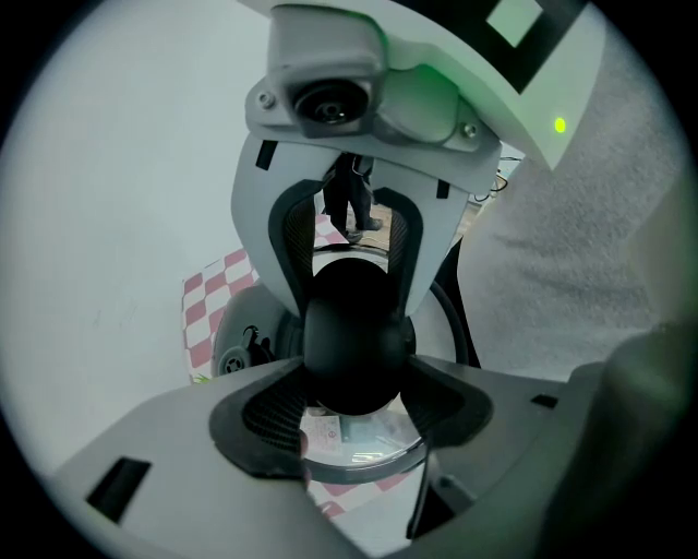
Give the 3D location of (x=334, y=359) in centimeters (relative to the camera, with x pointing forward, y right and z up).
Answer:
(8.0, -0.8, -4.3)

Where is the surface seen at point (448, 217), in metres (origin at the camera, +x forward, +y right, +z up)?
(0.080, 0.055, 0.033)

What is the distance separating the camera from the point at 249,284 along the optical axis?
0.451 meters

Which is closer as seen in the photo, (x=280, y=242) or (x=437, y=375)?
(x=437, y=375)

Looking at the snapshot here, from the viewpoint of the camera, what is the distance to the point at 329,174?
2.89 inches

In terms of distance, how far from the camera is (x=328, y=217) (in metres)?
0.633

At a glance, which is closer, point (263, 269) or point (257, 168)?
point (257, 168)

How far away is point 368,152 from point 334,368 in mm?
105

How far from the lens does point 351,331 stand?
0.287 ft

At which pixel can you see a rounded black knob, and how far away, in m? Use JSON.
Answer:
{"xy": [351, 334], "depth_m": 0.086}

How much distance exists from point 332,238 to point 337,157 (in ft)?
1.641

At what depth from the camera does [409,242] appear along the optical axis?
9.6 cm

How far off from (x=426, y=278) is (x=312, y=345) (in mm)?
82

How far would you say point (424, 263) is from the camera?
0.098m

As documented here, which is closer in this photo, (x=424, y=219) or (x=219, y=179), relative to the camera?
(x=424, y=219)

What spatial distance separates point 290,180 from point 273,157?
0.58 inches

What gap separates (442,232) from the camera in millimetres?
86

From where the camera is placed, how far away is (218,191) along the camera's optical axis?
0.515m
